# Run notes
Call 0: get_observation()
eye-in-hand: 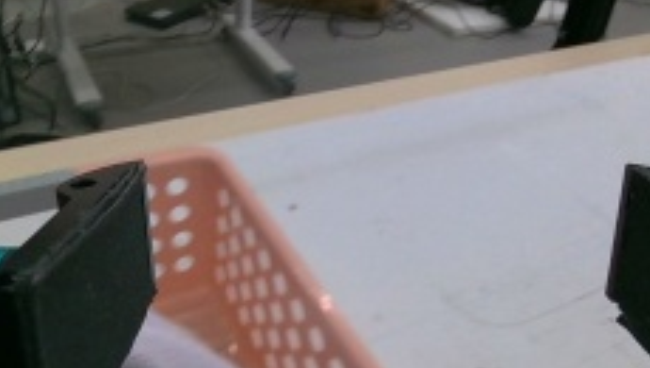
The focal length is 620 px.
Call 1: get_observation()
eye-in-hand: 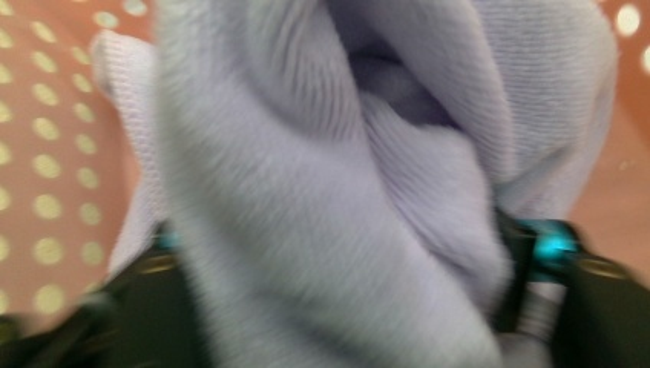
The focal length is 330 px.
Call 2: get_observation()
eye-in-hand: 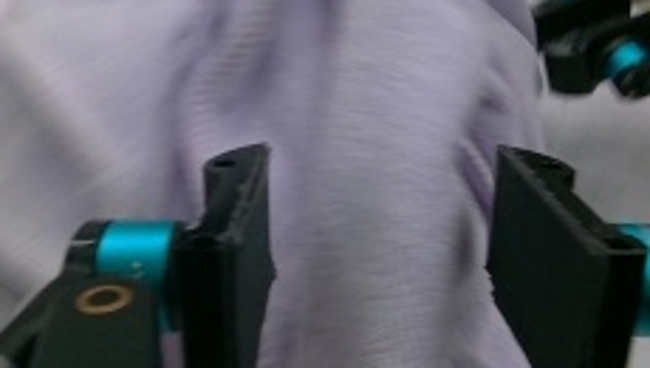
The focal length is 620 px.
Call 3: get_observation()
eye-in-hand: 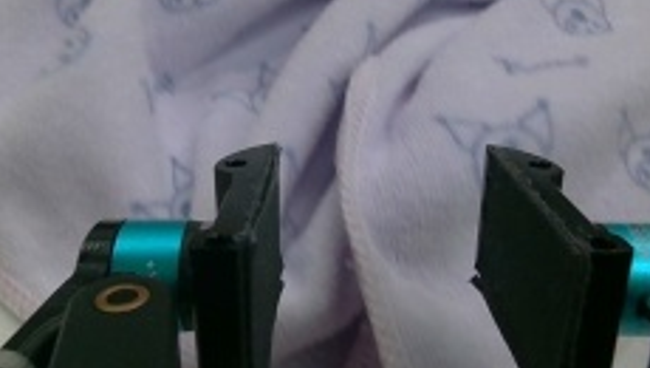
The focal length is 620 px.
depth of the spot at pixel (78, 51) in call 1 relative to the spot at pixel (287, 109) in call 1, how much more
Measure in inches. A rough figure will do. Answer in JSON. {"estimate_in": 4}
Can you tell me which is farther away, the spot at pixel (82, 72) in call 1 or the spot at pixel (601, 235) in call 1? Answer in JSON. {"estimate": "spot at pixel (82, 72) in call 1"}
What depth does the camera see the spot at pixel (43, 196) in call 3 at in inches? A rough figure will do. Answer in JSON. {"estimate_in": 6}
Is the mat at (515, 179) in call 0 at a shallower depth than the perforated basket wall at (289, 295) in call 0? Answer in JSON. {"estimate": false}
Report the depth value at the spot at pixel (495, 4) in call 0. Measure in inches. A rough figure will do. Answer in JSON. {"estimate_in": 100}
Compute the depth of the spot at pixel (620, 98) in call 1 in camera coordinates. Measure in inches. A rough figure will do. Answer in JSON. {"estimate_in": 4}
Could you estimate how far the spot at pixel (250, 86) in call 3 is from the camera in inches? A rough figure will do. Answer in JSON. {"estimate_in": 7}
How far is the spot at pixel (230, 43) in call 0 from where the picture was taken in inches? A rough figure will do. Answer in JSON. {"estimate_in": 85}
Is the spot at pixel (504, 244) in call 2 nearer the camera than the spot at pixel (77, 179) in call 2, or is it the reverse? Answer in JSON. {"estimate": "spot at pixel (504, 244) in call 2"}
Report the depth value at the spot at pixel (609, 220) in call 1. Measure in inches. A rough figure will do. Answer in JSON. {"estimate_in": 4}
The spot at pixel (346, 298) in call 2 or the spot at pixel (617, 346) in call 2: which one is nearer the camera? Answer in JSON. {"estimate": "spot at pixel (617, 346) in call 2"}
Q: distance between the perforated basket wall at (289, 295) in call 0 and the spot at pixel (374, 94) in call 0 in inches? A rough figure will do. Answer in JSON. {"estimate_in": 13}
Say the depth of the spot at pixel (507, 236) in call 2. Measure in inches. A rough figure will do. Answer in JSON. {"estimate_in": 4}
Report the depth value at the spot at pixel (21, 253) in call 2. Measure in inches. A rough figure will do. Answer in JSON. {"estimate_in": 6}
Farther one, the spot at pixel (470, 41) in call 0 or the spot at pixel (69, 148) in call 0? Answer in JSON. {"estimate": "spot at pixel (470, 41) in call 0"}
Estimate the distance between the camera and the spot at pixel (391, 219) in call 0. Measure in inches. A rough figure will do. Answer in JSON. {"estimate_in": 16}
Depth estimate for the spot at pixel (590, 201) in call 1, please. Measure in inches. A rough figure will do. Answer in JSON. {"estimate_in": 4}
